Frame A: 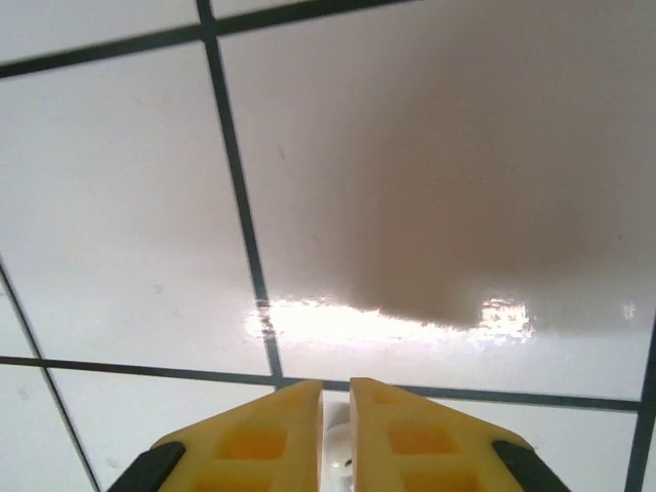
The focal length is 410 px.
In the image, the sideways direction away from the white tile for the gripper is left.
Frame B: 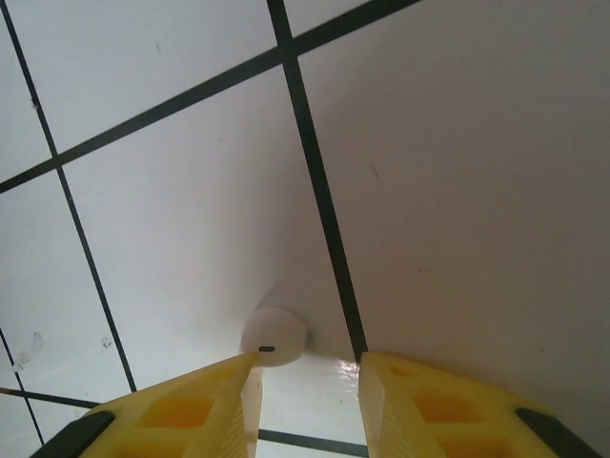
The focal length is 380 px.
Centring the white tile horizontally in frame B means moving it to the right.
